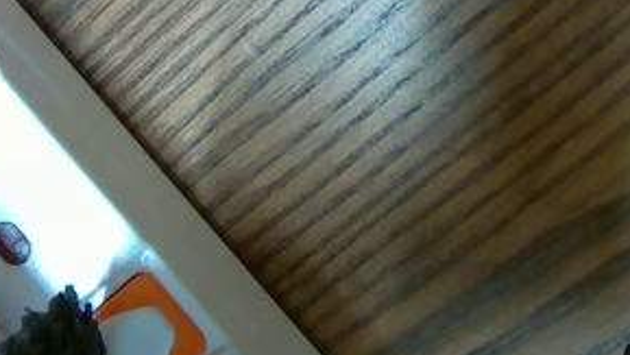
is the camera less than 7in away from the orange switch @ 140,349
yes

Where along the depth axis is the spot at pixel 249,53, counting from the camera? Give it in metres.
Somewhere near 0.122m.

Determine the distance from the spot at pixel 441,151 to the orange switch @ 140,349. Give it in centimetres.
roughly 5.6cm

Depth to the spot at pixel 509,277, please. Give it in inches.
Close to 4.7in.

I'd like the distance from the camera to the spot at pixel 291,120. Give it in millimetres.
Around 123mm.

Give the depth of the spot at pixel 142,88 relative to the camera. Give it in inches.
Maybe 5.0in.

